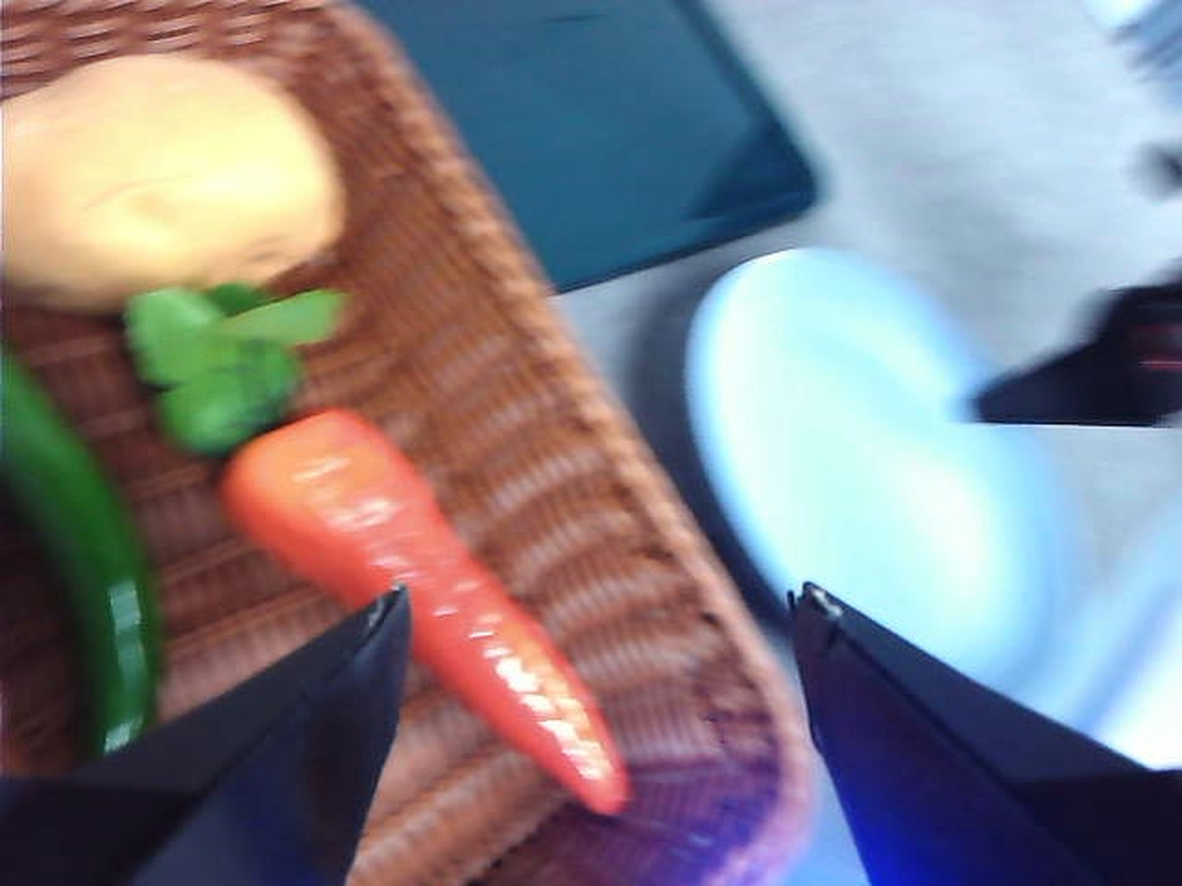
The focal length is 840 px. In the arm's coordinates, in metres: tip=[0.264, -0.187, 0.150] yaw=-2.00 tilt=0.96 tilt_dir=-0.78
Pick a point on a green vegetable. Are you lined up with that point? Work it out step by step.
Green vegetable: at (74, 552)
Going straight down, the gripper lands at: (396, 754)
Gap right in the image ≈ -0.088 m
Gap up in the image ≈ 0.033 m
Image right, in the arm's axes = (cos(yaw), sin(yaw)) = (cos(-2.00), sin(-2.00)) = (-0.416, -0.909)
Image up, in the arm's axes = (-sin(yaw), cos(yaw)) = (0.909, -0.416)
Move = gap right × image right + gap up × image up = -0.088 × (-0.416, -0.909) + 0.033 × (0.909, -0.416) = (0.067, 0.066) m
Goal = tip + move = (0.264, -0.187) + (0.067, 0.066) = (0.331, -0.121) m
Length of the move = √(0.067² + 0.066²) = 0.094 m
Lined up (within 0.02 m)? 0.094 ≥ 0.02, so no
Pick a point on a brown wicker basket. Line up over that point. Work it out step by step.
Brown wicker basket: at (556, 423)
Going straight down, the gripper lands at: (396, 754)
Gap right in the image ≈ 0.023 m
Gap up in the image ≈ 0.085 m
Image right, in the arm's axes = (cos(yaw), sin(yaw)) = (cos(-2.00), sin(-2.00)) = (-0.416, -0.909)
Image up, in the arm's axes = (-sin(yaw), cos(yaw)) = (0.909, -0.416)
Move = gap right × image right + gap up × image up = 0.023 × (-0.416, -0.909) + 0.085 × (0.909, -0.416) = (0.068, -0.056) m
Goal = tip + move = (0.264, -0.187) + (0.068, -0.056) = (0.332, -0.243) m
Length of the move = √(0.068² + (-0.056)²) = 0.088 m
Lined up before moving (within 0.02 m)? 0.088 ≥ 0.02, so no
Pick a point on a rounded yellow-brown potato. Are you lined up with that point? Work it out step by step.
Rounded yellow-brown potato: at (165, 176)
Going straight down, the gripper lands at: (396, 754)
Gap right in the image ≈ -0.089 m
Gap up in the image ≈ 0.118 m
Image right, in the arm's axes = (cos(yaw), sin(yaw)) = (cos(-2.00), sin(-2.00)) = (-0.416, -0.909)
Image up, in the arm's axes = (-sin(yaw), cos(yaw)) = (0.909, -0.416)
Move = gap right × image right + gap up × image up = -0.089 × (-0.416, -0.909) + 0.118 × (0.909, -0.416) = (0.144, 0.032) m
Goal = tip + move = (0.264, -0.187) + (0.144, 0.032) = (0.408, -0.155) m
Length of the move = √(0.144² + 0.032²) = 0.148 m
Lined up (within 0.02 m)? 0.148 ≥ 0.02, so no
